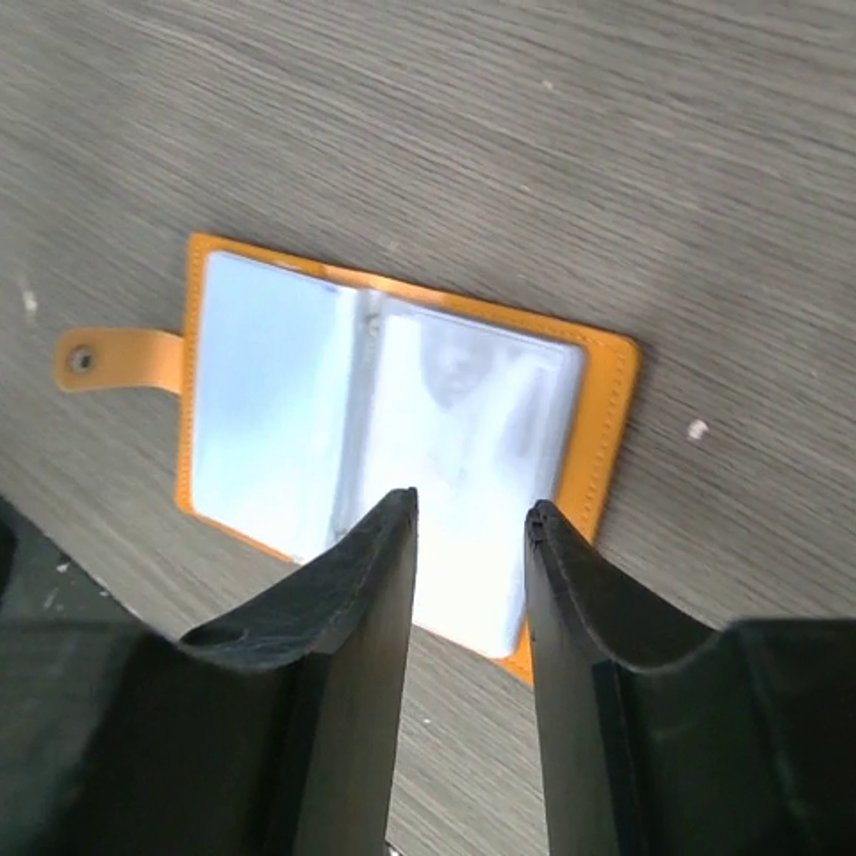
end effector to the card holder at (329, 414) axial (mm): 62
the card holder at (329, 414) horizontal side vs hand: left
